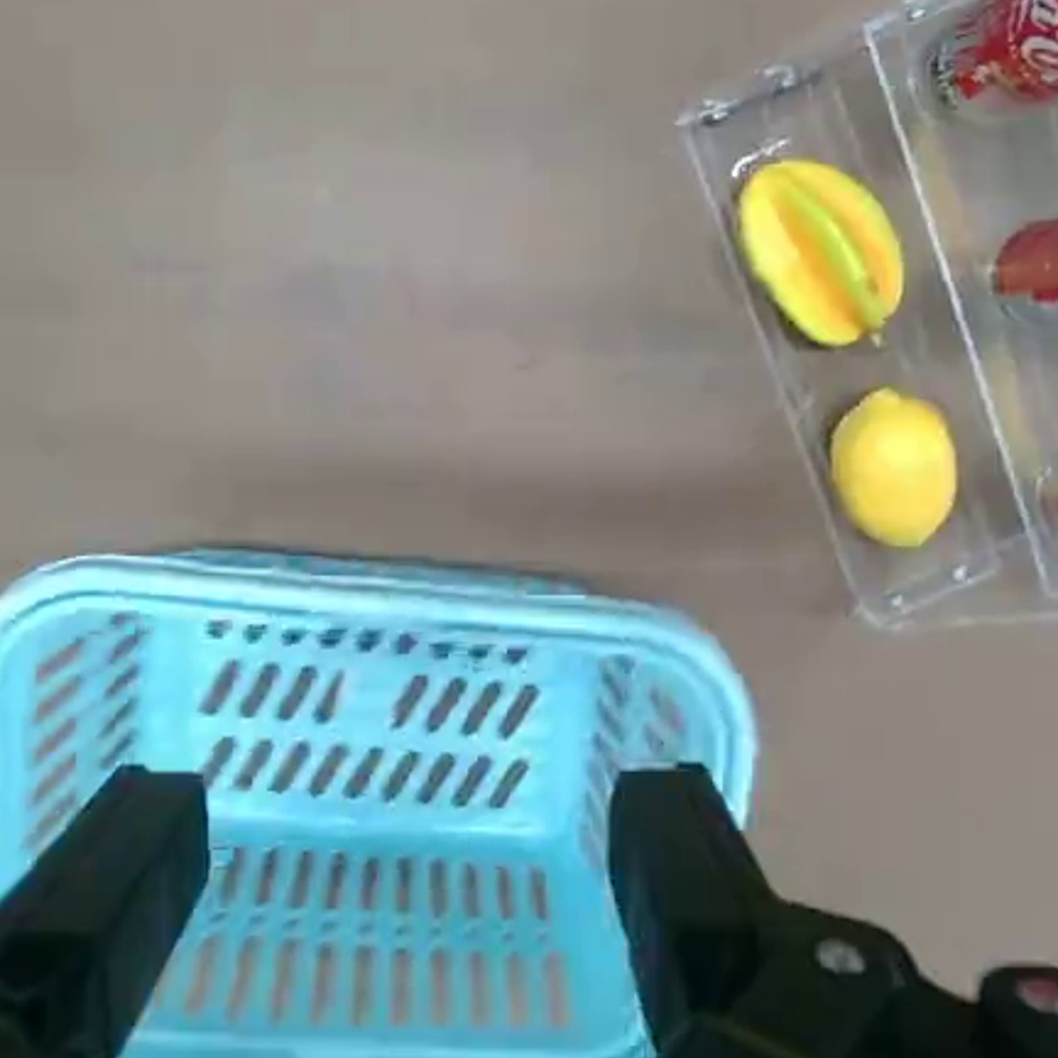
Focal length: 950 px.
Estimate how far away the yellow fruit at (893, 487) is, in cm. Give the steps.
Physical size ≈ 8.2 cm
Endpoints: (893, 393), (893, 544)
Size in the image = 544 - 393 = 151 px
Depth = focal length · physical size / size in the image = 950 · 8.2 / 151 = 51.6 cm
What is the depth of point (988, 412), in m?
0.552
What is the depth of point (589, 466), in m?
0.546
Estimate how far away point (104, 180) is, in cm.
50.5
